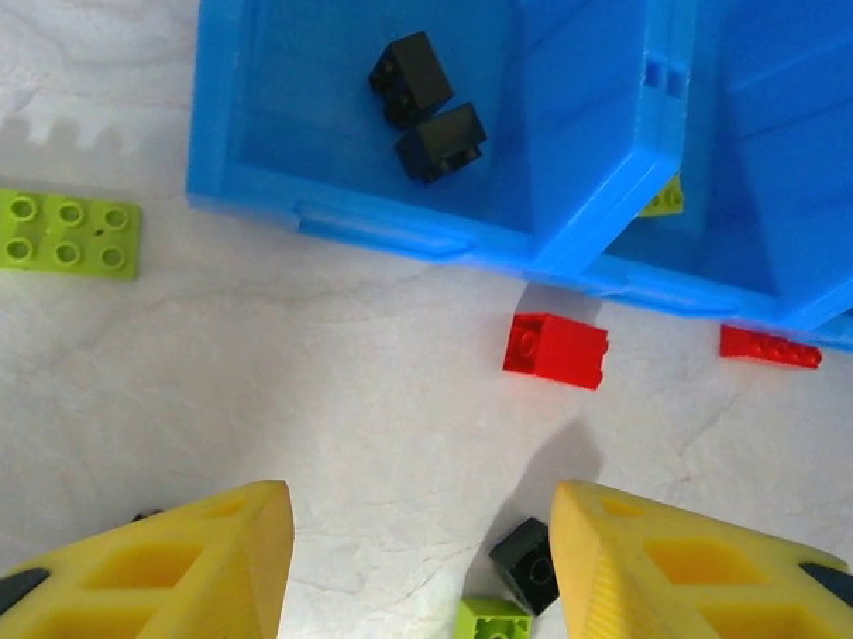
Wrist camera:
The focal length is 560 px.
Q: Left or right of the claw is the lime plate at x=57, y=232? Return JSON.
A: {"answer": "left"}
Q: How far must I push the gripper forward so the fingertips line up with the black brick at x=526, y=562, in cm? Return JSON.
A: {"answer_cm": 11.7}
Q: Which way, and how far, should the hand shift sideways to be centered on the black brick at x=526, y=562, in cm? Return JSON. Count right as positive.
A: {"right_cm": 5.3}
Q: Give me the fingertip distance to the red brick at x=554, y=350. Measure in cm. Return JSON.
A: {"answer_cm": 18.9}
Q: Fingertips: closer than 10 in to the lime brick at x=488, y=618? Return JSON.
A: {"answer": true}
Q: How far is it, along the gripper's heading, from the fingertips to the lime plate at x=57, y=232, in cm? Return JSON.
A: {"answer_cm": 14.0}
